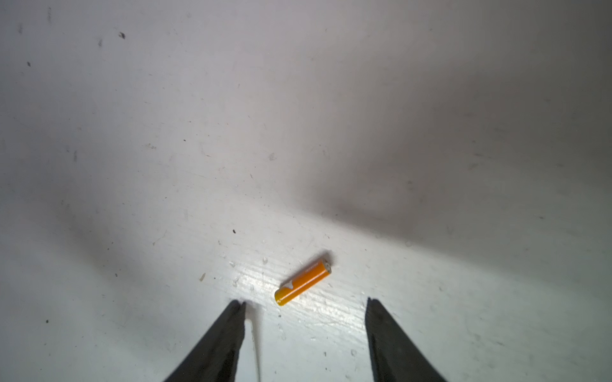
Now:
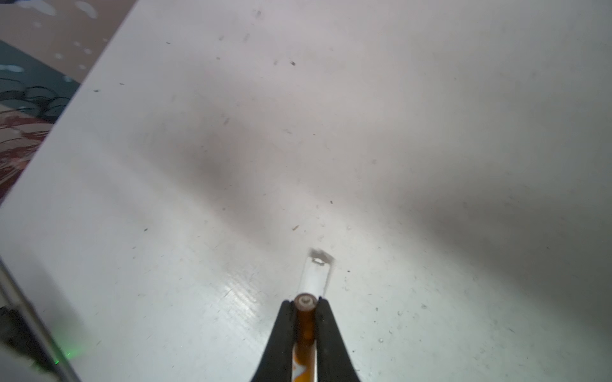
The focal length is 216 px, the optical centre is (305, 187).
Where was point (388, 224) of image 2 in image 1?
[312, 241]
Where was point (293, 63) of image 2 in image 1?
[122, 35]
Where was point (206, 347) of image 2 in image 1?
out of view
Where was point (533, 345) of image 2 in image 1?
[532, 355]
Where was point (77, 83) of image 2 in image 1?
out of view
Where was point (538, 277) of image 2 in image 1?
[530, 264]
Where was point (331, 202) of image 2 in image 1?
[234, 232]
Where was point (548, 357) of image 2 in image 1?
[553, 366]
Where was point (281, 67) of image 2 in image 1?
[111, 48]
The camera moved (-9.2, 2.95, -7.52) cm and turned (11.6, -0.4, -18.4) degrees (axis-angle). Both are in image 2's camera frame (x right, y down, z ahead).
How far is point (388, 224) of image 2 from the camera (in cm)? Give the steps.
In image 1: (312, 241)
Lens distortion: small
Corrected for the turn = (312, 241) rotated by (-11.6, 0.4, 18.4) degrees = (288, 290)
Disparity in x = 288 - 388 = -100 px
Pixels from centre = 288 - 305 = -17 px
Depth = (focal length * move right - pixels from centre * move ahead) / disparity = (216 * (-9.2) - (-17) * (-7.52)) / (-100) = (-1987.2 - 127.84) / (-100) = -2115.04 / (-100) = 21.2 cm
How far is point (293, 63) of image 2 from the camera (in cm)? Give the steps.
In image 1: (122, 35)
Lens distortion: small, but non-square pixels can throw off triangulation
Depth by eye: about 27.2 cm
